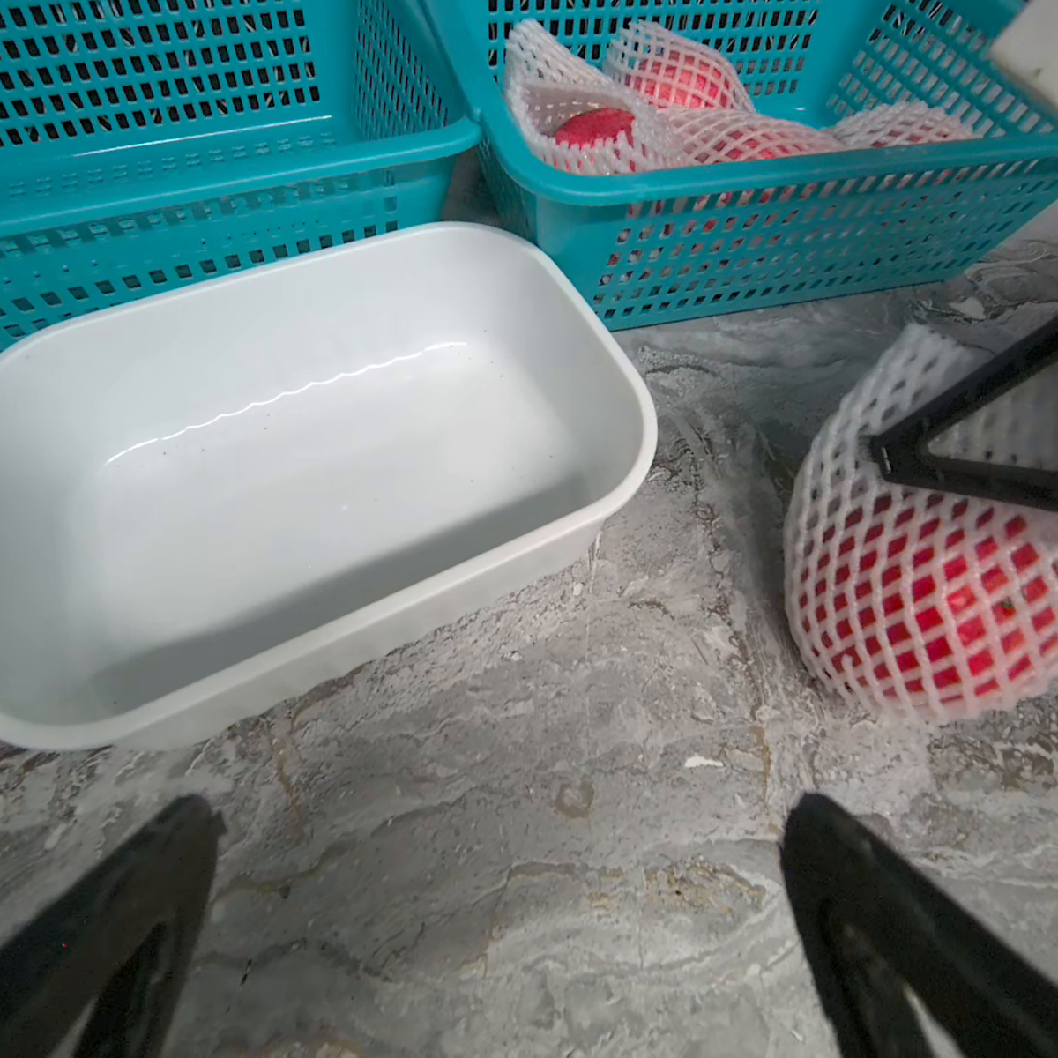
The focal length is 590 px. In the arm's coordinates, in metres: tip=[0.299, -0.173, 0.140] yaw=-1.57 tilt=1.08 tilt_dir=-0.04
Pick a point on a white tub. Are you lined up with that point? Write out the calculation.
White tub: pixel (273, 465)
Going straight down, the gripper lands at: (479, 891)
Gap right in the image ~ -0.101 m
Gap up in the image ~ 0.160 m
Image right, in the arm's axes = (cos(yaw), sin(yaw)) = (cos(-1.57), sin(-1.57)) = (0.001, -1.000)
Image up, in the arm's axes = (-sin(yaw), cos(yaw)) = (1.000, 0.001)
Move = gap right * image right + gap up * image up = -0.101 * (0.001, -1.000) + 0.160 * (1.000, 0.001) = (0.160, 0.101) m
Target = tip + move = (0.299, -0.173) + (0.160, 0.101) = (0.459, -0.072) m
Distance to move = sqrt(0.160**2 + 0.101**2) = 0.189 m
Lined up (within 0.02 m)? 0.189 >= 0.02, so no
